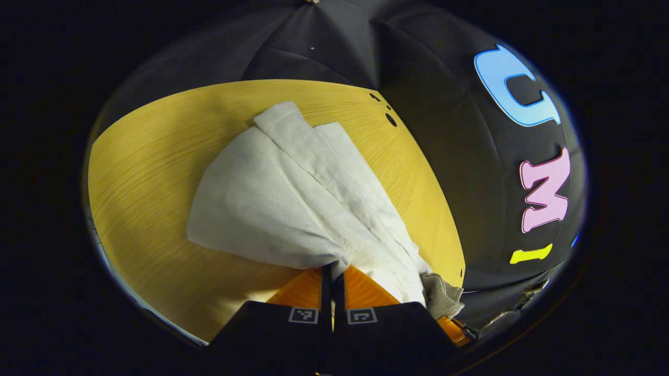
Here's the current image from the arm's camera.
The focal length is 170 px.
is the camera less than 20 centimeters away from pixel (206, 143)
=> Yes.
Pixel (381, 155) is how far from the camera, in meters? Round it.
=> About 0.29 meters.
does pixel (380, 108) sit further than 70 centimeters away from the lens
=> No.
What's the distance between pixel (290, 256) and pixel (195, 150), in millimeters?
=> About 125 millimeters.
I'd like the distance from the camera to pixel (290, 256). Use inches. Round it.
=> About 5 inches.
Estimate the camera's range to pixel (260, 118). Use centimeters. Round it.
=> About 14 centimeters.
